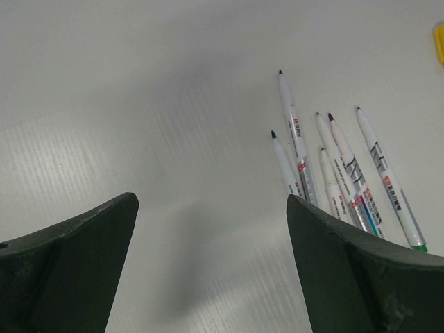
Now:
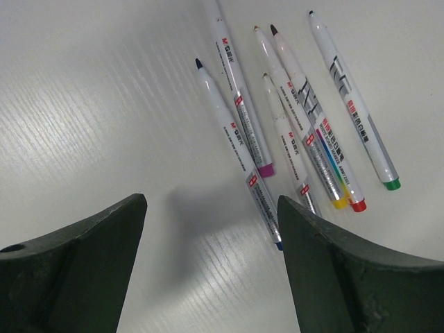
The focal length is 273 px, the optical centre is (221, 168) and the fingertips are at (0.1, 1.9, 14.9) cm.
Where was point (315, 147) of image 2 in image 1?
[359, 209]
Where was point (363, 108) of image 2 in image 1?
[396, 183]
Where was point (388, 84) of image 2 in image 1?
[415, 167]
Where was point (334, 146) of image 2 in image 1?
[374, 210]
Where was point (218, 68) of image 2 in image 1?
[286, 139]
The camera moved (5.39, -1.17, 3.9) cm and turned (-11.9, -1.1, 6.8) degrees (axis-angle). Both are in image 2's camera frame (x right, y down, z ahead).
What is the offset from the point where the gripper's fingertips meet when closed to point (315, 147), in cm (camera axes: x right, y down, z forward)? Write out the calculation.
In image 1: (359, 209)
Lens distortion: small
With the camera's turn undone = (359, 209) rotated by (11.9, 1.1, -6.8) degrees = (366, 135)
Shift in x = 366 − 315 = 51 px
Pixels from centre = 366 − 221 = 145 px
Depth = (focal length × move right − pixels from centre × move ahead) ÷ shift = (273 × 5.39 − 145 × 3.9) ÷ 51 = (1471.47 − 565.5) ÷ 51 = 905.97 ÷ 51 = 17.8 cm
Right of the camera = (x − centre x) × depth ÷ focal length = (315 − 221) × 17.8 ÷ 273 = 6.1 cm
Down from the camera = (y − centre y) × depth ÷ focal length = (147 − 168) × 17.8 ÷ 273 = -1.4 cm
Offset = (right, down, depth) − fingertips = (6.1, -1.4, 17.8) − (0.1, 1.9, 14.9) = (6.0, -3.3, 2.9) cm
If I closed now, would that point be between the fingertips? no
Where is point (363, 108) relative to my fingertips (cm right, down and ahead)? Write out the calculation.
In image 1: (396, 183)
Lens distortion: small
With the camera's turn undone = (396, 183) rotated by (11.9, 1.1, -6.8) degrees = (404, 104)
Shift in x = 404 − 363 = 41 px
Pixels from centre = 404 − 221 = 183 px
Depth = (focal length × move right − pixels from centre × move ahead) ÷ shift = (273 × 5.39 − 183 × 3.9) ÷ 41 = (1471.47 − 713.7) ÷ 41 = 757.77 ÷ 41 = 18.5 cm
Right of the camera = (x − centre x) × depth ÷ focal length = (363 − 221) × 18.5 ÷ 273 = 9.6 cm
Down from the camera = (y − centre y) × depth ÷ focal length = (108 − 168) × 18.5 ÷ 273 = -4.1 cm
Offset = (right, down, depth) − fingertips = (9.6, -4.1, 18.5) − (0.1, 1.9, 14.9) = (9.5, -6.0, 3.6) cm
If I closed now, would that point be between the fingertips? no
